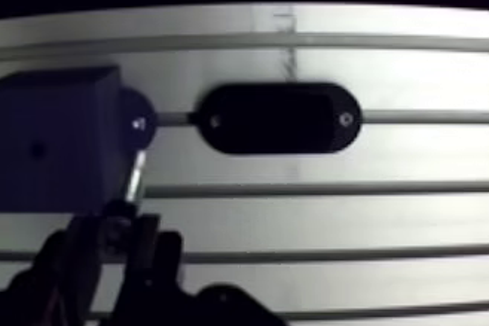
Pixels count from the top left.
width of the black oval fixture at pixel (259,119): 4.4 centimetres
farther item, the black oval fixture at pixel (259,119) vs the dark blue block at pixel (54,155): The black oval fixture
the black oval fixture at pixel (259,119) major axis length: 10.8 centimetres
